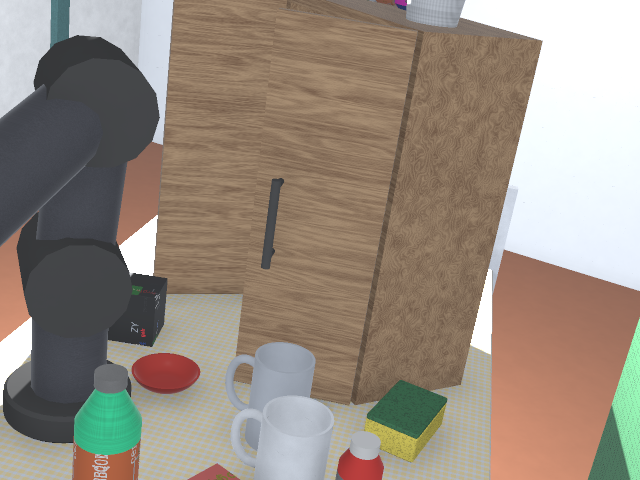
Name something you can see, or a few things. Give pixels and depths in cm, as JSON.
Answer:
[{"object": "bowl", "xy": [165, 372], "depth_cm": 106.5}, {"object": "bottle", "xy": [107, 430], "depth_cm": 74.1}]

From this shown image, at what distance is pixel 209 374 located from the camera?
3.555ft

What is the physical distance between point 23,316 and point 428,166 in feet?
6.247

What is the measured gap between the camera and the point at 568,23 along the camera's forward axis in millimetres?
3300

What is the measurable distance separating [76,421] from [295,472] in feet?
0.731

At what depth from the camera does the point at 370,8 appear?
104.5cm

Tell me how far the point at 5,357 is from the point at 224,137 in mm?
427

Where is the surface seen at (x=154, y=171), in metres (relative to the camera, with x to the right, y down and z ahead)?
(-0.806, -0.334, 3.997)

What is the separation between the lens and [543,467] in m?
2.182

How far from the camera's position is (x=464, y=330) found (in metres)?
1.111

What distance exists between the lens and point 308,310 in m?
1.020

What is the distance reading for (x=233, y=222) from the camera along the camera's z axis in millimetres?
1260

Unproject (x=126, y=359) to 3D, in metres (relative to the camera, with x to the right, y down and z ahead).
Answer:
(-0.257, 0.159, 1.089)

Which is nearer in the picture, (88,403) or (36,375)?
(88,403)

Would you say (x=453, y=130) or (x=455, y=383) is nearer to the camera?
(x=453, y=130)

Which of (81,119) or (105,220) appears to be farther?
(105,220)

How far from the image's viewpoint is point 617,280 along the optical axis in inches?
137.10

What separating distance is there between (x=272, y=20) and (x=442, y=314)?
47.2 cm
